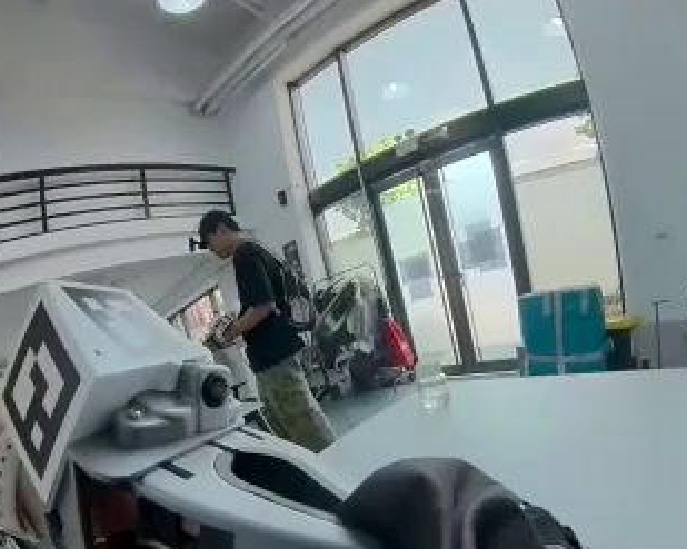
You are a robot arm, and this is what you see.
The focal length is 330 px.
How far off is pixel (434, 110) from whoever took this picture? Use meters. I'd say 3.437 meters.
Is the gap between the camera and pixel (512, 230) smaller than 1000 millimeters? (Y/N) N.
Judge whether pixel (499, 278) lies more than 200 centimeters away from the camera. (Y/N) Y.
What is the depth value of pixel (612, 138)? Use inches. I'd estimate 85.9 inches.
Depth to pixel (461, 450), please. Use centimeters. It's roughly 44.9 centimeters from the lens.
